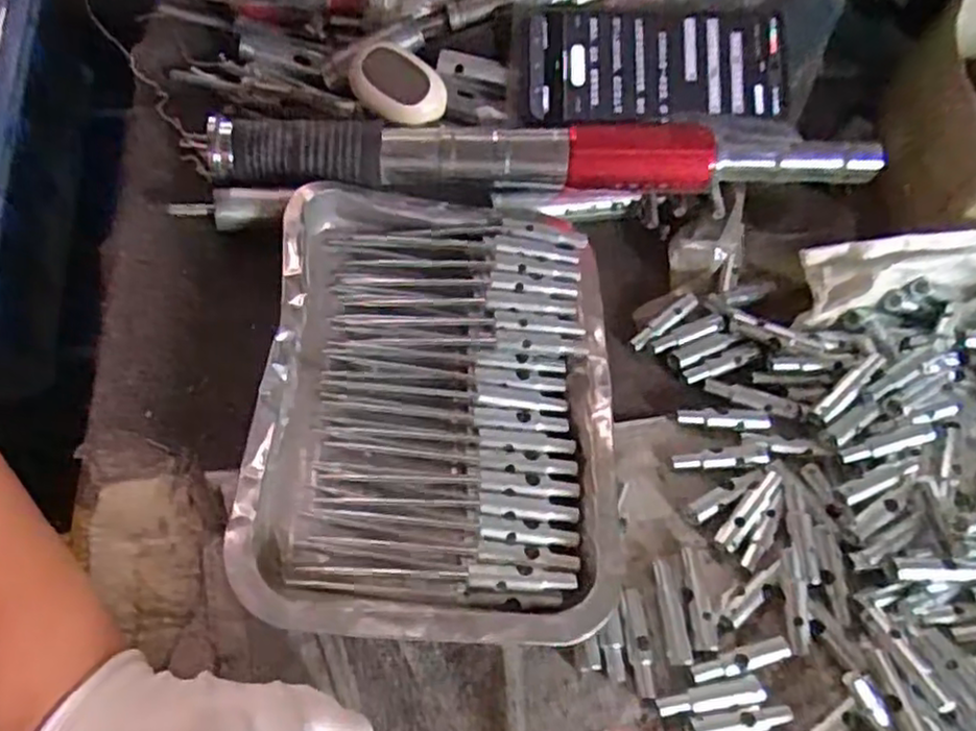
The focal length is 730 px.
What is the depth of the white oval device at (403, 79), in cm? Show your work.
Edge pixels: (348, 84), (444, 85)
Physical span ≈ 6.0 cm
Apparent span = √((444 - 348)² + (85 - 84)²) = 96 px
Distance = focal length · physical span / apparent span = 730 · 6.0 / 96 = 45.6 cm
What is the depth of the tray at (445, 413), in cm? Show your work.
Edge pixels: (415, 197), (415, 641)
Physical span ≈ 23.4 cm
Apparent span = 641 - 197 = 444 px
Distance = focal length · physical span / apparent span = 730 · 23.4 / 444 = 38.5 cm
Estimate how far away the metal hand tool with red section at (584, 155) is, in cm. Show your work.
Edge pixels: (203, 151), (884, 164)
Physical span ≈ 41.4 cm
Apparent span = √((884 - 203)² + (164 - 151)²) = 681 px
Distance = focal length · physical span / apparent span = 730 · 41.4 / 681 = 44.4 cm
